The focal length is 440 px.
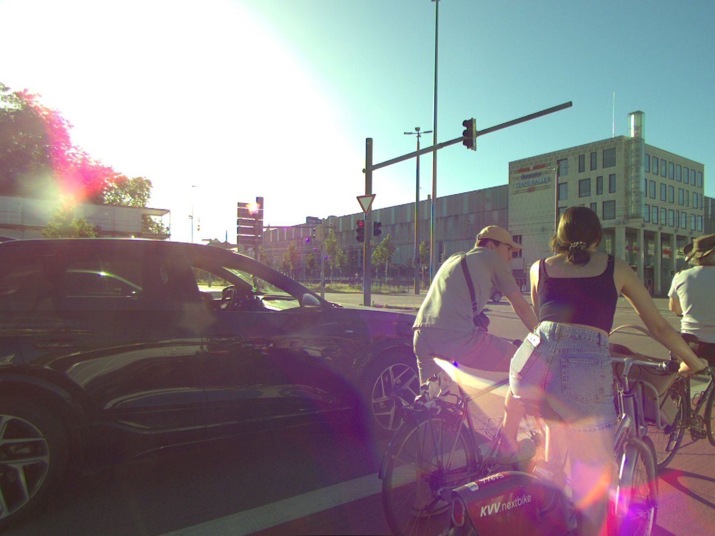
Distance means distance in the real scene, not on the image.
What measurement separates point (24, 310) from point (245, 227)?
102 feet

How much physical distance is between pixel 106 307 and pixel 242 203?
102ft

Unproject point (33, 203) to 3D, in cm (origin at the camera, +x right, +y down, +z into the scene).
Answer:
(-3023, -583, 4031)

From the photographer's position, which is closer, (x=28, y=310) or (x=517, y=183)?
(x=28, y=310)

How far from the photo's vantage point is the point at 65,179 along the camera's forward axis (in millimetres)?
54128

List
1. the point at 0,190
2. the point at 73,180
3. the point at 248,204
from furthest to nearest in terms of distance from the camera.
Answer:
the point at 73,180, the point at 0,190, the point at 248,204

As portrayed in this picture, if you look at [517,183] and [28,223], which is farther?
[517,183]

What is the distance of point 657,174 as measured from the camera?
221 ft

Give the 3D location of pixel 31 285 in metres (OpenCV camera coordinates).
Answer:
(-2.07, 0.11, 2.73)

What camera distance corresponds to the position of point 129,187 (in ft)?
205

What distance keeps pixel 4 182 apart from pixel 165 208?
15.4 m

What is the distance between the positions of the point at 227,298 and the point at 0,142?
53.4 meters

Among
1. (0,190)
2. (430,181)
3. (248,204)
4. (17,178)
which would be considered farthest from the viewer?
(17,178)

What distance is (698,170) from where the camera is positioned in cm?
7555

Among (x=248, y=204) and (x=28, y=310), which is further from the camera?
(x=248, y=204)

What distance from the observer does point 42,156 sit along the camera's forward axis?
46029 mm

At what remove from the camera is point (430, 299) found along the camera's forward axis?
2.58 metres

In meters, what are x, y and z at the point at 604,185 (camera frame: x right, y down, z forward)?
(34.54, -11.05, 62.59)

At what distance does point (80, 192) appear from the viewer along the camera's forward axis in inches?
1938

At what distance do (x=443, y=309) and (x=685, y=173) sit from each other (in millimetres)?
89168

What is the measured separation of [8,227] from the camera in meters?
39.2

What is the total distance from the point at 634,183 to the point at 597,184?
4541mm

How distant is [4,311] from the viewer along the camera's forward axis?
8.42 feet
